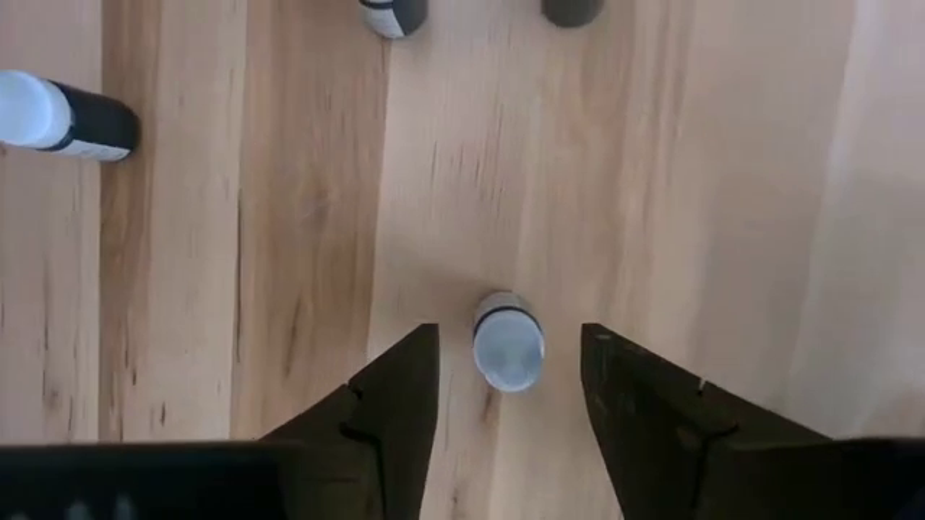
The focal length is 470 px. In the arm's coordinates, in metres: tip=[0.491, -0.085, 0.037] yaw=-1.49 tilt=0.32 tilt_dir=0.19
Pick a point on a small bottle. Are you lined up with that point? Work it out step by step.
Small bottle: pixel (62, 120)
Going straight down, the gripper lands at: (514, 340)
Error right in the image ~ -0.114 m
Error up in the image ~ 0.053 m
Image right, in the arm's axes = (cos(yaw), sin(yaw)) = (cos(-1.49), sin(-1.49)) = (0.081, -0.997)
Image up, in the arm's axes = (-sin(yaw), cos(yaw)) = (0.997, 0.081)
Move = error right * image right + error up * image up = -0.114 * (0.081, -0.997) + 0.053 * (0.997, 0.081) = (0.044, 0.118) m
New position = tip + move = (0.491, -0.085) + (0.044, 0.118) = (0.535, 0.033) m
Length of the move = sqrt(0.044**2 + 0.118**2) = 0.126 m
Lined up (within 0.02 m)? 0.126 >= 0.02, so no
